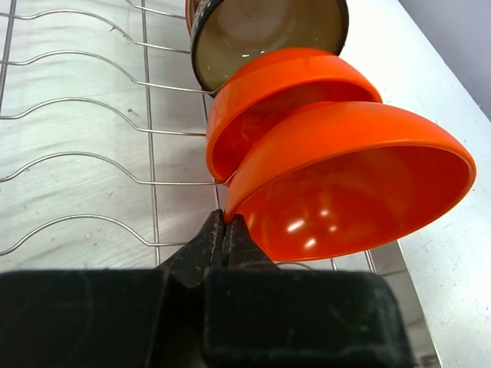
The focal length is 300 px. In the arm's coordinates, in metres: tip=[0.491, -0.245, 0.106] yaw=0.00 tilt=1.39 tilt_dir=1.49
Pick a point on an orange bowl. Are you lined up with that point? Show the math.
Orange bowl: pixel (347, 176)
Going straight down, the gripper lands at: (228, 220)
Error right in the picture ≈ 0.067 m
Error up in the picture ≈ 0.033 m
Picture right, in the arm's axes = (cos(yaw), sin(yaw)) = (cos(0.00), sin(0.00)) = (1.000, 0.000)
Picture up, in the arm's axes = (-sin(yaw), cos(yaw)) = (0.000, 1.000)
Move = error right × picture right + error up × picture up = 0.067 × (1.000, 0.000) + 0.033 × (0.000, 1.000) = (0.067, 0.033) m
Target = tip + move = (0.491, -0.245) + (0.067, 0.033) = (0.558, -0.212) m
Length of the move = √(0.067² + 0.033²) = 0.075 m
Lined up (within 0.02 m)? 0.075 ≥ 0.02, so no
